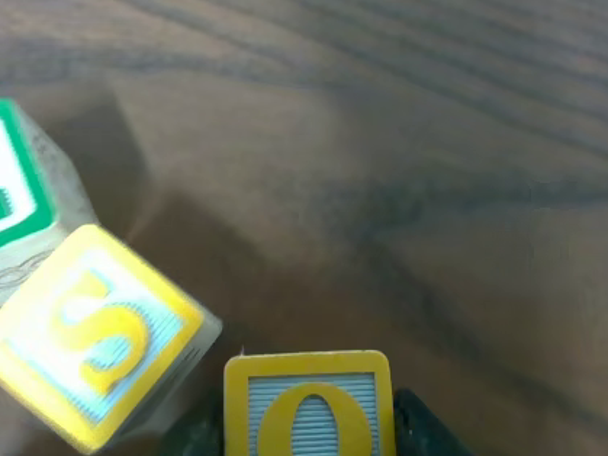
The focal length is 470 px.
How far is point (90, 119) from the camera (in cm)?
12.5
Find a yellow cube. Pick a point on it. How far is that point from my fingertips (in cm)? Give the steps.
Where the fingertips would meet: at (297, 417), depth ≈ 9.5 cm
Yellow cube: at (97, 337), depth ≈ 8.2 cm
Ahead = object depth - fingertip depth = 8.2 - 9.5 = -1.3 cm
Right of the fingertips ≈ -3.5 cm
Down from the fingertips ≈ -1.8 cm
Distance = √(ahead² + right² + down²) = √((-1.3)² + (-3.5)² + (-1.8)²) = 4.1 cm
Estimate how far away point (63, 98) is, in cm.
12.6
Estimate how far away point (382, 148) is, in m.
0.128
